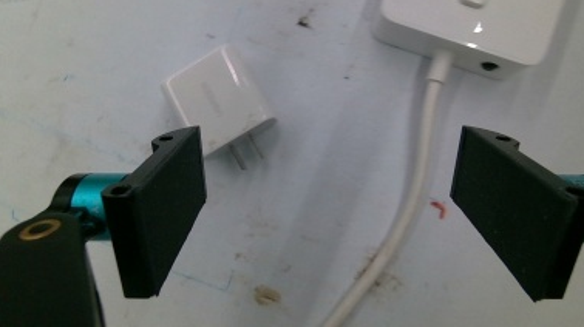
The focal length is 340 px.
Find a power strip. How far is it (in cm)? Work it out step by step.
Position in the image: (479, 3)
Edge pixels: (377, 17), (558, 17)
Apparent size = 558 − 377 = 181 px
Physical size ≈ 8.9 cm
Depth = focal length × physical size / apparent size = 340 × 8.9 / 181 = 16.7 cm
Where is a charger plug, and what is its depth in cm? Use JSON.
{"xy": [218, 101], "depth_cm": 17.9}
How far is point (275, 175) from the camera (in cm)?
20.1
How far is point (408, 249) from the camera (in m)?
0.194
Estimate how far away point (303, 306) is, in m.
0.196
